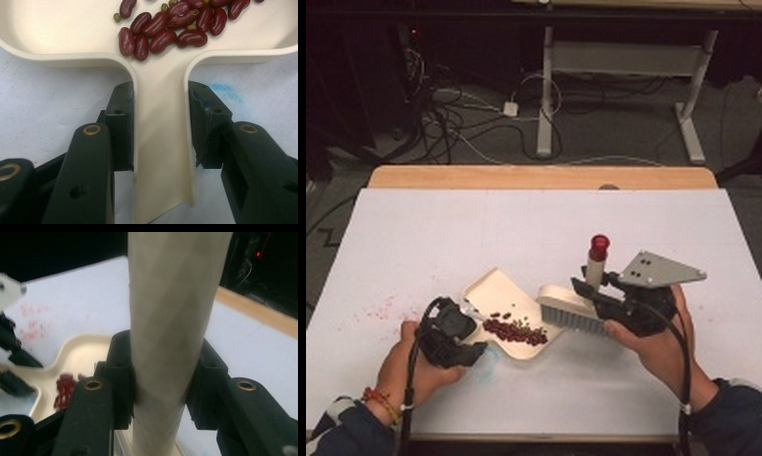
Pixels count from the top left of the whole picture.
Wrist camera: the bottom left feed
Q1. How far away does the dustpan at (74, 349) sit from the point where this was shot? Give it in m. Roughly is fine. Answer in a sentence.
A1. Along the camera's viewing axis, the dustpan at (74, 349) is 0.32 meters out.

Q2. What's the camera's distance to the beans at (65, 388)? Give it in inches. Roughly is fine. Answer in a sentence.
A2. From where the picture was taken, the beans at (65, 388) is about 10 inches away.

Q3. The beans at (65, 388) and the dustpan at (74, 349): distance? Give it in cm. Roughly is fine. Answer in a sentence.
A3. From the beans at (65, 388) to the dustpan at (74, 349) it is 7 centimeters.

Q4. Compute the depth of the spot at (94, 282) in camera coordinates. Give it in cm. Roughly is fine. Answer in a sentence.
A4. In this image, the depth of the spot at (94, 282) is roughly 49 centimeters.

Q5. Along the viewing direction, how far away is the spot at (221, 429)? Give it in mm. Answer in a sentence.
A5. In camera coordinates, the spot at (221, 429) has a depth of 77 millimeters.

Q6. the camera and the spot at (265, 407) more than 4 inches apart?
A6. Nope.

